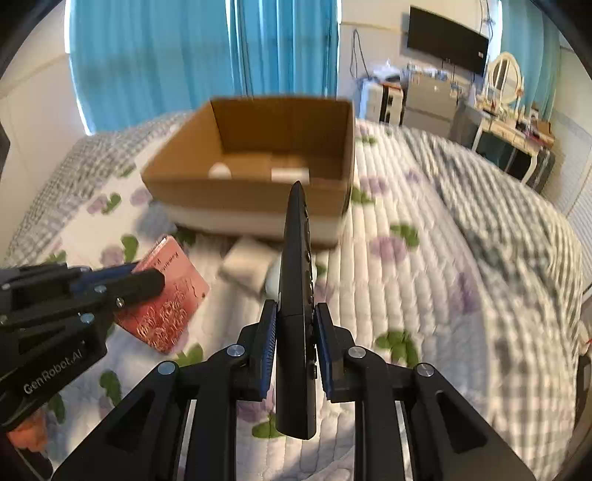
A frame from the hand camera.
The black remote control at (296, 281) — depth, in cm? In this image, the depth of the black remote control at (296, 281) is roughly 10 centimeters.
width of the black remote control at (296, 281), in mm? Edge to edge, the black remote control at (296, 281) spans 15 millimeters.
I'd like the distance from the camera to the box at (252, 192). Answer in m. From where the picture was taken, the box at (252, 192) is about 0.20 meters away.
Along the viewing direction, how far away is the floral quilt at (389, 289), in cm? The distance between the lens and the floral quilt at (389, 289) is 21 centimeters.
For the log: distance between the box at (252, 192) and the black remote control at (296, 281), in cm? Straight-line distance, the box at (252, 192) to the black remote control at (296, 281): 13 centimeters.
